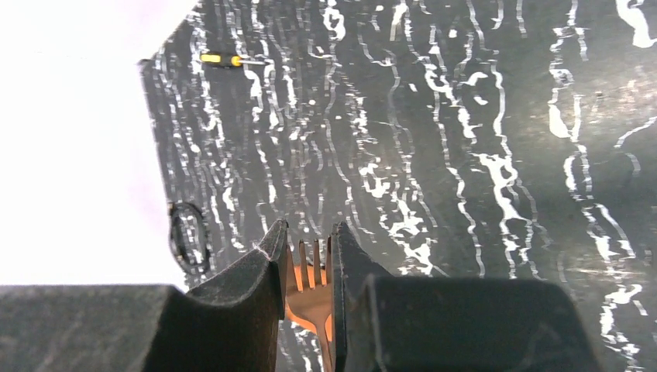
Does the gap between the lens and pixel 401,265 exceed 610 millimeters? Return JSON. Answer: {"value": false}
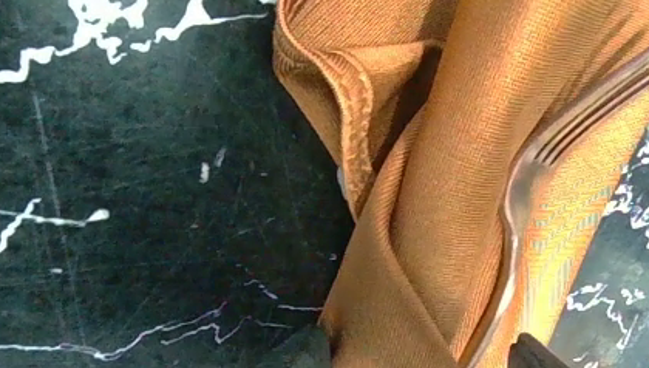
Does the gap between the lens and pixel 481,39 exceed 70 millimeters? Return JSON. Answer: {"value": true}
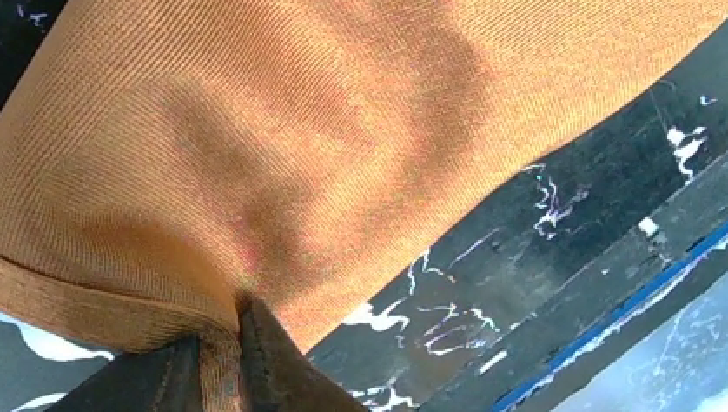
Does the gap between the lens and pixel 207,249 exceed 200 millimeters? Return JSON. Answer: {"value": false}
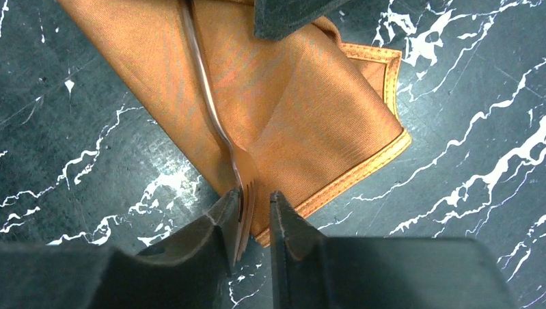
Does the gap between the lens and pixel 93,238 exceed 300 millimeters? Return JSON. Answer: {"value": false}
